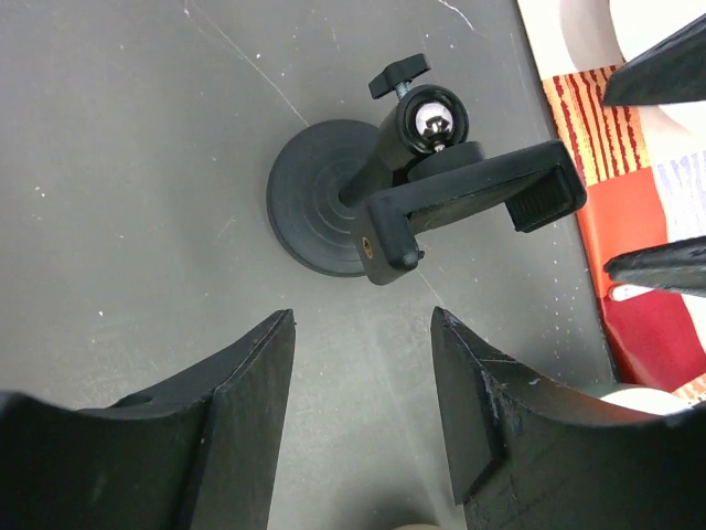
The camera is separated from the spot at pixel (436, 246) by 33.1 cm.
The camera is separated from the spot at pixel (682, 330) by 37.3 cm.
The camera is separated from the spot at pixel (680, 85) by 13.3 cm.
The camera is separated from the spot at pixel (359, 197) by 26.7 cm.
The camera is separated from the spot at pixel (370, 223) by 12.7 cm.
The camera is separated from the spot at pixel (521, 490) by 6.7 cm.
